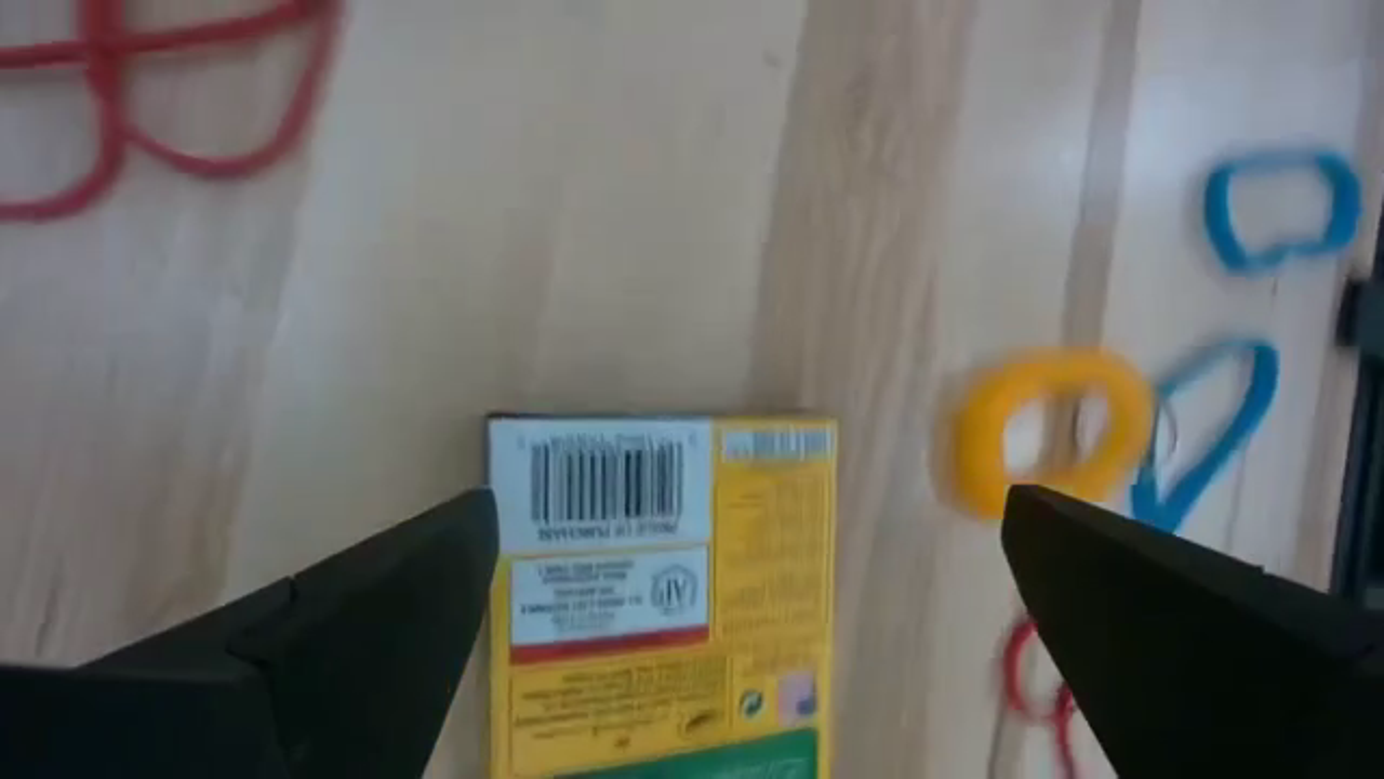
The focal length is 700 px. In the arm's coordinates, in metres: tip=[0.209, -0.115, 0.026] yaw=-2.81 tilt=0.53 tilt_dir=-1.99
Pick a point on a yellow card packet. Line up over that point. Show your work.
Yellow card packet: pixel (647, 606)
Going straight down, the gripper lands at: (698, 500)
Offset right in the picture ≈ -0.010 m
Offset up in the picture ≈ -0.020 m
Picture right, in the arm's axes = (cos(yaw), sin(yaw)) = (cos(-2.81), sin(-2.81)) = (-0.946, -0.326)
Picture up, in the arm's axes = (-sin(yaw), cos(yaw)) = (0.326, -0.946)
Move = offset right · picture right + offset up · picture up = -0.010 · (-0.946, -0.326) + (-0.020) · (0.326, -0.946) = (0.003, 0.022) m
Goal = tip + move = (0.209, -0.115) + (0.003, 0.022) = (0.212, -0.093) m
Length of the move = √(0.003² + 0.022²) = 0.022 m
Lined up before the move (within 0.02 m)? 0.022 ≥ 0.02, so no
